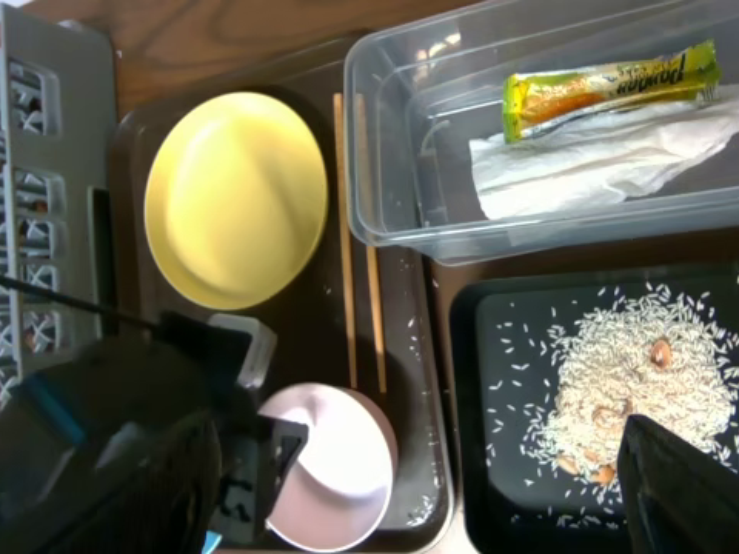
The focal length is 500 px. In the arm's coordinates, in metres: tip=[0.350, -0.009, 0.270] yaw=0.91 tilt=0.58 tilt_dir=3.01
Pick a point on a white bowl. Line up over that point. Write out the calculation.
White bowl: at (333, 500)
Spot straight below the gripper: (536, 349)
Error right in the image ≈ -0.156 m
Error up in the image ≈ -0.125 m
Image right, in the arm's axes = (cos(yaw), sin(yaw)) = (cos(0.91), sin(0.91)) = (0.614, 0.790)
Image up, in the arm's axes = (-sin(yaw), cos(yaw)) = (-0.790, 0.614)
Move = error right × image right + error up × image up = -0.156 × (0.614, 0.790) + (-0.125) × (-0.790, 0.614) = (0.003, -0.200) m
Goal = tip + move = (0.350, -0.009) + (0.003, -0.200) = (0.353, -0.209) m
Distance to move = √(0.003² + (-0.200)²) = 0.200 m
Lined up before the move (within 0.02 m)? 0.200 ≥ 0.02, so no
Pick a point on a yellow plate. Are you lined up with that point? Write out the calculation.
Yellow plate: at (237, 191)
Spot straight below the gripper: (536, 349)
Error right in the image ≈ -0.256 m
Error up in the image ≈ 0.129 m
Image right, in the arm's axes = (cos(yaw), sin(yaw)) = (cos(0.91), sin(0.91)) = (0.614, 0.790)
Image up, in the arm's axes = (-sin(yaw), cos(yaw)) = (-0.790, 0.614)
Move = error right × image right + error up × image up = -0.256 × (0.614, 0.790) + 0.129 × (-0.790, 0.614) = (-0.259, -0.123) m
Goal = tip + move = (0.350, -0.009) + (-0.259, -0.123) = (0.091, -0.132) m
Distance to move = √((-0.259)² + (-0.123)²) = 0.287 m
Lined up (within 0.02 m)? 0.287 ≥ 0.02, so no
